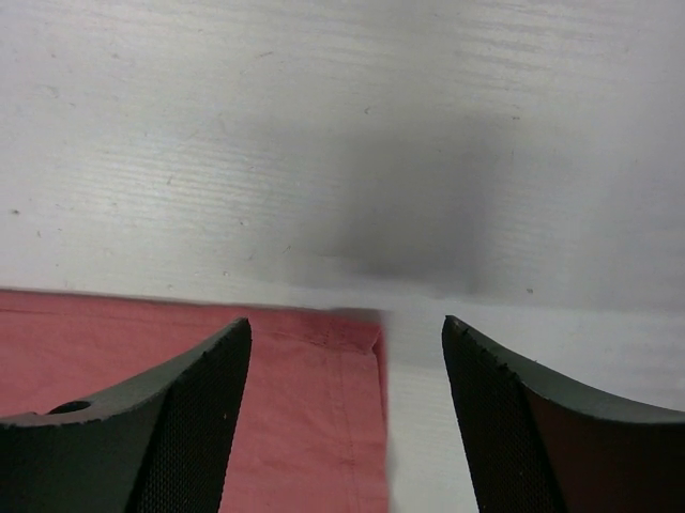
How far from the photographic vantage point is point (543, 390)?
0.266 feet

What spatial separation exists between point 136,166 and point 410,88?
0.321ft

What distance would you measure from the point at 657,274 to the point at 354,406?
13.2cm

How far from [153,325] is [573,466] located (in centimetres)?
17.0

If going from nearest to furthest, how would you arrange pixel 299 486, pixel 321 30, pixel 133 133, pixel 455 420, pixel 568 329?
1. pixel 321 30
2. pixel 133 133
3. pixel 568 329
4. pixel 455 420
5. pixel 299 486

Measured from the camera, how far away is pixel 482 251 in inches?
5.88

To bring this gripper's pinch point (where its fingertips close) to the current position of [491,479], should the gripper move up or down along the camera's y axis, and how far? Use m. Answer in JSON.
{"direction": "down", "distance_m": 0.033}

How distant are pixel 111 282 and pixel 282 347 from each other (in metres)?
0.077

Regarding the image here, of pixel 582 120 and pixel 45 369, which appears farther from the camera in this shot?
pixel 45 369

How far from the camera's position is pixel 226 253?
162mm

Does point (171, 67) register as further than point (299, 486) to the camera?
No

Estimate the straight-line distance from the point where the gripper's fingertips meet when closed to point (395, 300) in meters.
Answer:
0.024

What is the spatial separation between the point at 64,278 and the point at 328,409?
0.129m

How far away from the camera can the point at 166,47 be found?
126 mm

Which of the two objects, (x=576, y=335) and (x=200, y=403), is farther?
(x=576, y=335)

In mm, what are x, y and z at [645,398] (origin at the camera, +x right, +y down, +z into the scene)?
(123, 57, 174)

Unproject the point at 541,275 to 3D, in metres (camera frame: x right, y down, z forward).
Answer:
(0.069, 0.004, 0.151)

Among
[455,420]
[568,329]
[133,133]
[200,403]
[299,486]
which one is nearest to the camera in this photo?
[200,403]

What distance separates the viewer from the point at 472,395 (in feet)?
0.364

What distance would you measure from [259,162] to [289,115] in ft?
0.064

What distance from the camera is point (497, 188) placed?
13.7 cm

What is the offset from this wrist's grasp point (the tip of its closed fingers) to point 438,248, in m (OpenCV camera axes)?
(0.033, -0.023, 0.001)

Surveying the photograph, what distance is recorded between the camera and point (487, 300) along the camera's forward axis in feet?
0.524

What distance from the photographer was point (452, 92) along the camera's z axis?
123 millimetres

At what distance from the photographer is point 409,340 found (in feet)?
0.570

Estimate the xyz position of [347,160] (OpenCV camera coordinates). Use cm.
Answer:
(-0.1, -3.4, 13.8)

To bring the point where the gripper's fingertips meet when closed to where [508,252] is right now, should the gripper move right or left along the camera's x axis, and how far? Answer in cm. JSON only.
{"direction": "right", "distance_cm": 5.7}
